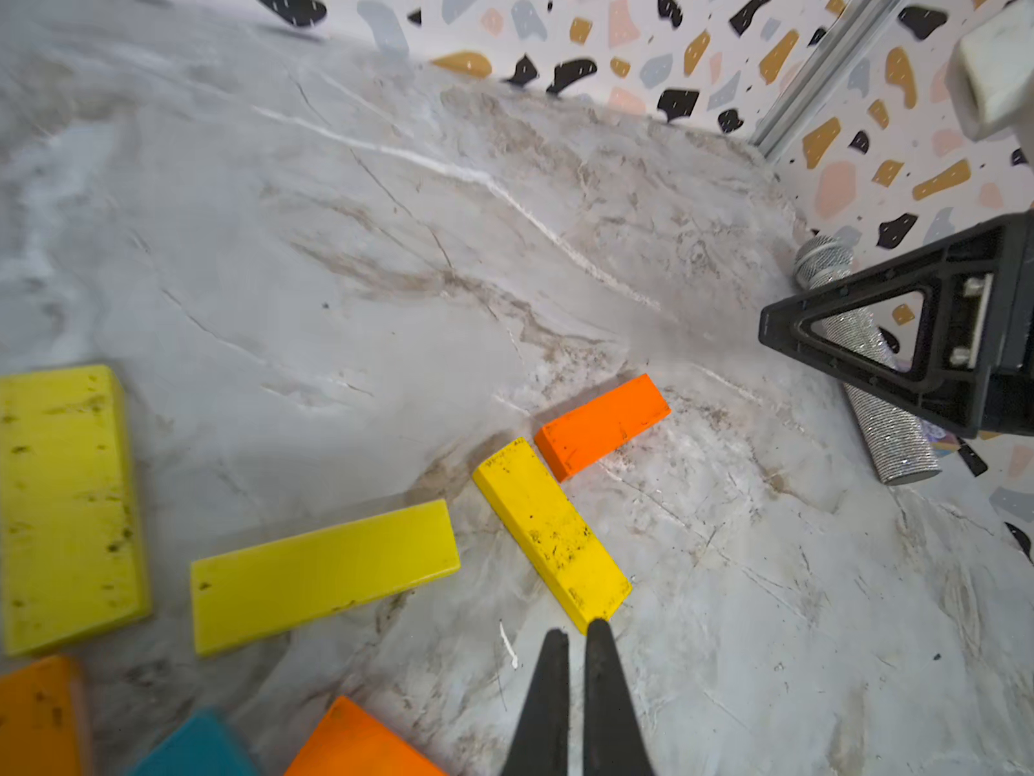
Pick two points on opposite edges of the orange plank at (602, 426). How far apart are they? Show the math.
Physical size ≈ 2.9 cm
Edge pixels: (588, 403), (616, 449)
Apparent size = √((616 − 588)² + (449 − 403)²) = 54 px
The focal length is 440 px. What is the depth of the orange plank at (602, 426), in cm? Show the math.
Distance from the camera = focal length × physical size / apparent size = 440 × 2.9 / 54 = 23.6 cm
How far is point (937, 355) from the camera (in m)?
0.146
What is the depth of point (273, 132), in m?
0.262
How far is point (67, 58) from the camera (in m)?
0.227
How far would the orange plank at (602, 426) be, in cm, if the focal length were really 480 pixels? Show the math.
Distance from the camera = focal length × physical size / apparent size = 480 × 2.9 / 54 = 25.8 cm
